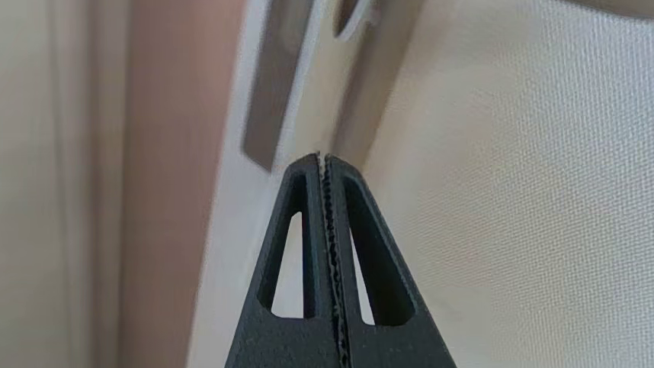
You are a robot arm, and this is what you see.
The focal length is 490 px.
Prompt: Is the spot at pixel (199, 256) more than 0.4 m from where the picture was taken? Reply YES or NO.
Response: YES.

Prompt: Could you estimate how far the spot at pixel (496, 46) is from the camera? I need it in m. Reply in plain English.
Response: It's roughly 0.186 m from the lens.

Prompt: I want to know how far the spot at pixel (528, 196) is from the camera. I need it in m. Reply in plain English.
Response: Its depth is about 0.195 m.

Prompt: Report the depth value at the spot at pixel (88, 279). I need it in m. Reply in plain English.
Response: It's about 0.723 m away.

Prompt: which one closer to camera, the spot at pixel (549, 298) or the spot at pixel (167, 135)? Reply in plain English.
Response: The spot at pixel (549, 298) is closest.

Prompt: How far from the spot at pixel (199, 256) is the spot at pixel (549, 298)? I need it in m. Reply in plain English.
Response: Close to 0.475 m.

